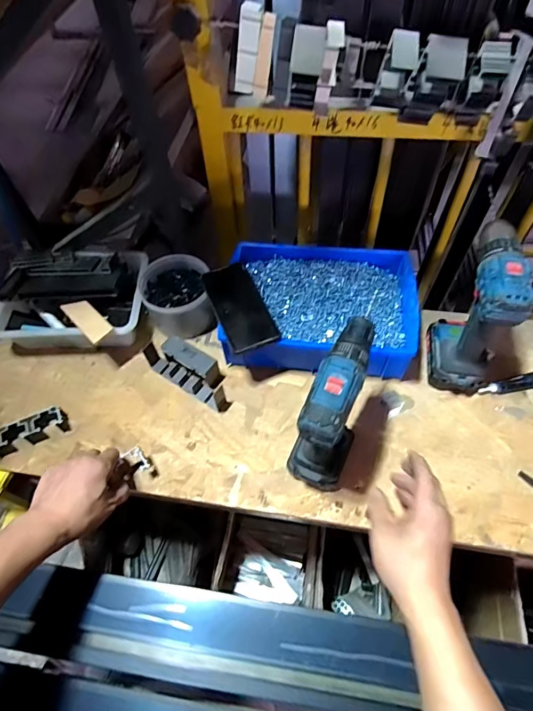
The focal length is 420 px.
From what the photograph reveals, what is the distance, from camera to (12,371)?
2.306ft

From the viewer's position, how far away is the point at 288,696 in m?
0.477

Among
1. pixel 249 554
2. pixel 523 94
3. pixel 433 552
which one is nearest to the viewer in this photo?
pixel 433 552

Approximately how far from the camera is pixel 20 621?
1.672 ft

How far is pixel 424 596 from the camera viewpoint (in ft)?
1.263

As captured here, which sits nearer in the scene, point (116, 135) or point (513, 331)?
point (513, 331)

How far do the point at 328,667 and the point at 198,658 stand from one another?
0.501 ft

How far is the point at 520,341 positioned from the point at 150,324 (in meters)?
0.629

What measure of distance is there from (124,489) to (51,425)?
18.0 centimetres

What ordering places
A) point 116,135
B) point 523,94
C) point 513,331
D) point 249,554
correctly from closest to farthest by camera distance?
point 523,94 → point 513,331 → point 116,135 → point 249,554

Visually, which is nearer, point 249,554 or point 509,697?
point 509,697

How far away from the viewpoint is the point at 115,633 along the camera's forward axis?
0.506 m

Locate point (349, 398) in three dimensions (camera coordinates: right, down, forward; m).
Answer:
(0.084, 0.043, 0.427)

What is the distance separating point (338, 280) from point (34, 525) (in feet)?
1.760

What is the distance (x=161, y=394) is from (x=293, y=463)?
9.42 inches

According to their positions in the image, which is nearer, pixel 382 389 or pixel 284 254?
pixel 382 389

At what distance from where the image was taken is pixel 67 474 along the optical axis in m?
0.502

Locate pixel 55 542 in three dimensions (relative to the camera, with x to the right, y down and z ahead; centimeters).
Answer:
(-22.1, 19.6, 44.4)

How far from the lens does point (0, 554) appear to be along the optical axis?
0.398m

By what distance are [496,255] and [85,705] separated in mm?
694

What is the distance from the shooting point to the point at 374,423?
24.82 inches

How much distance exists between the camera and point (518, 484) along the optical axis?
578 mm

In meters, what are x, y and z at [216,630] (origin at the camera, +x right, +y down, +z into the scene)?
(-0.060, 0.332, 0.512)
